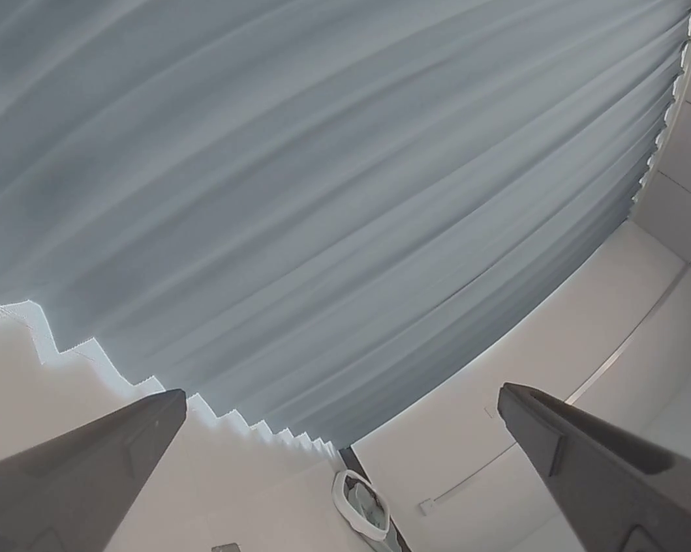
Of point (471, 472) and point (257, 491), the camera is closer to point (257, 491).
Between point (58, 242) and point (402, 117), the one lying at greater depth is point (402, 117).
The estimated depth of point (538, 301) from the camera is 81 in.
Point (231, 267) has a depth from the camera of 28 in.
